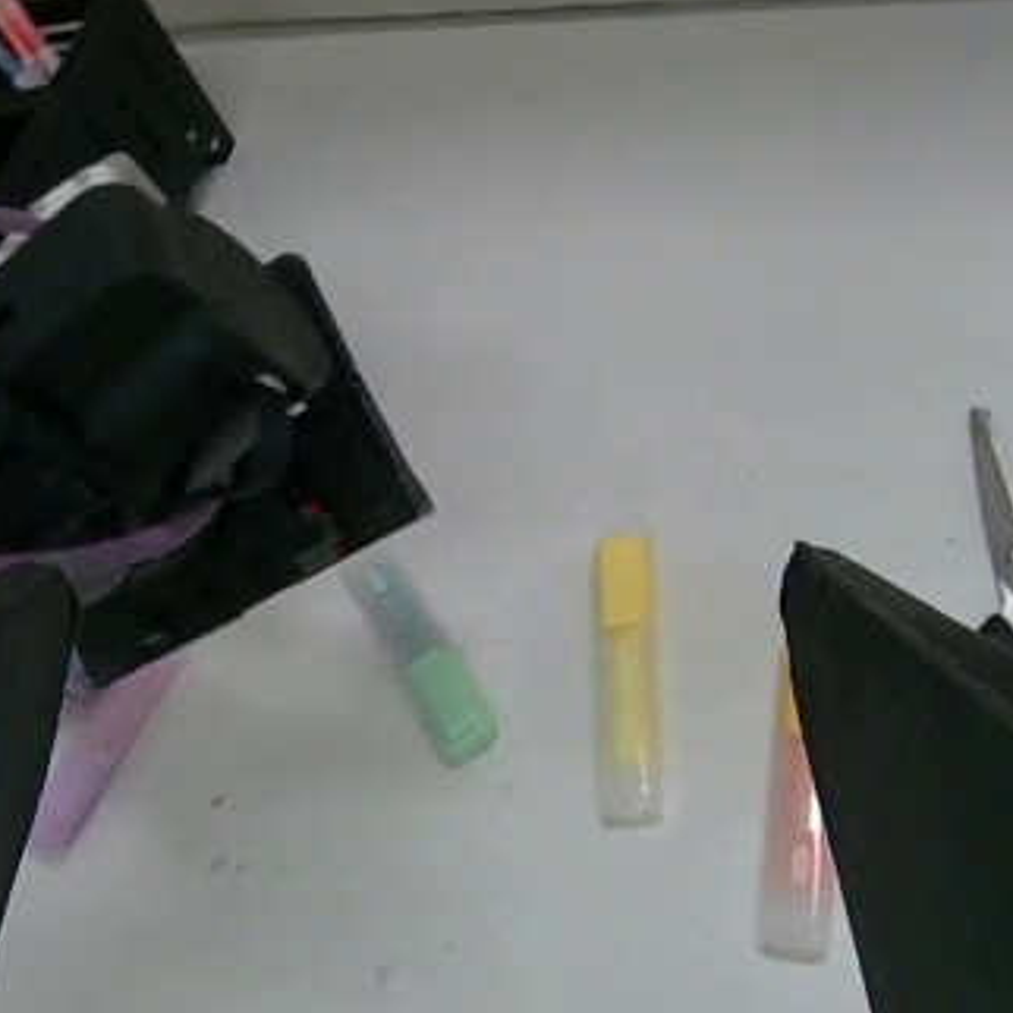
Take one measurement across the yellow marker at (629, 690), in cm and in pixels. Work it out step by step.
Physical size ≈ 11.7 cm
Edge pixels: (627, 536), (631, 825)
Size in the image = √((631 − 627)² + (825 − 536)²) = 289 px
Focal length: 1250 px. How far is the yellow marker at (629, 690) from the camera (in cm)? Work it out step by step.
Depth = focal length × physical size / size in the image = 1250 × 11.7 / 289 = 50.6 cm
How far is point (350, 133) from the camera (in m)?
0.752
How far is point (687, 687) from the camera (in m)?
0.495
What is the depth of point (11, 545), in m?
0.290
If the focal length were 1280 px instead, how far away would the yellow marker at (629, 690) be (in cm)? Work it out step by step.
Depth = focal length × physical size / size in the image = 1280 × 11.7 / 289 = 51.8 cm
